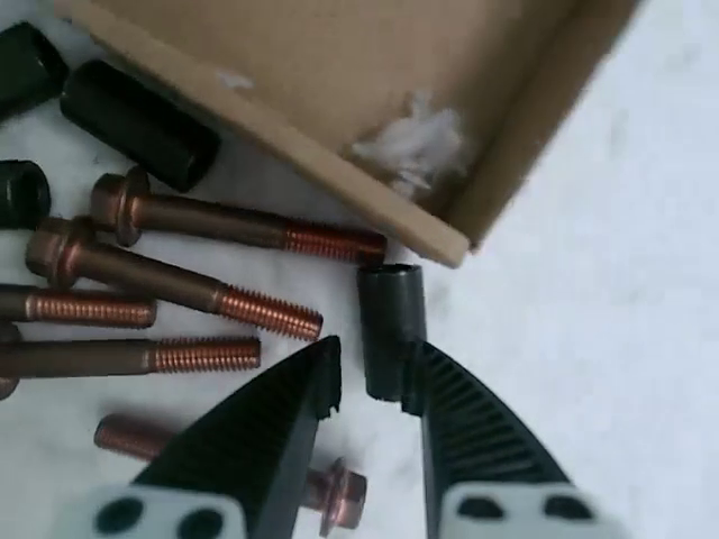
The front-to-back separation from pixel (126, 100) back to pixel (649, 36) is 2.8 cm.
The camera is separated from the white scrap @ (409, 140) by 13.9 cm.
Looking through the camera, pixel (298, 234) is about 13.2 cm away.
Pixel (394, 261) lies at roughly 14.3 cm from the camera.
Between pixel (128, 492) and pixel (428, 107), the one that comes first in depth is pixel (128, 492).
